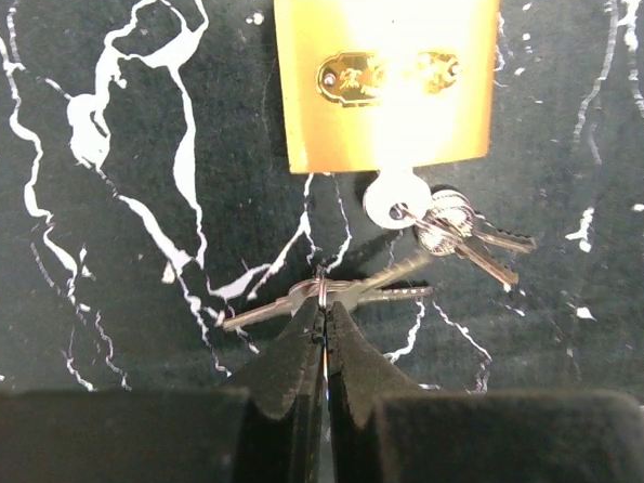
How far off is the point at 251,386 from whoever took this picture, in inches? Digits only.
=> 3.1
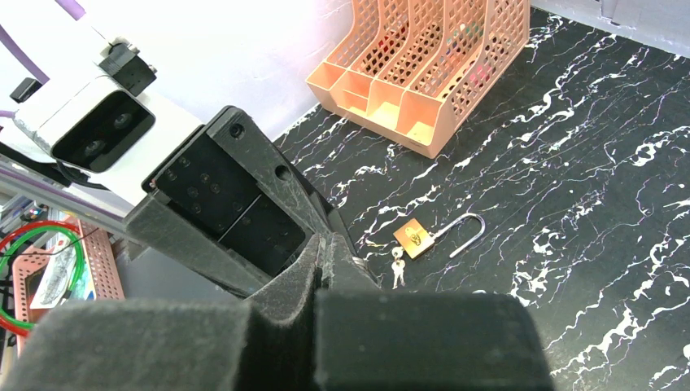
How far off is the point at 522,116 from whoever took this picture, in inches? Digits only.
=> 24.3
